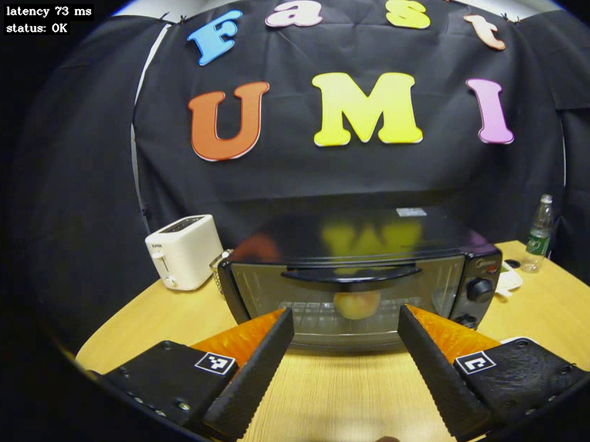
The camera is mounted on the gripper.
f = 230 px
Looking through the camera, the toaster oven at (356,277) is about eighteen centimetres away.
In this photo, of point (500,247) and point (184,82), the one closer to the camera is point (500,247).
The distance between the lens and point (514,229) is fifty centimetres.
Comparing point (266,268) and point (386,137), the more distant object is point (386,137).
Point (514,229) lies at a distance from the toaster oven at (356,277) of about seventy-seven centimetres.
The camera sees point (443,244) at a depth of nineteen centimetres.
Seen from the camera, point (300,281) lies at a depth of twenty centimetres.
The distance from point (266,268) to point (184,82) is eighty-three centimetres.
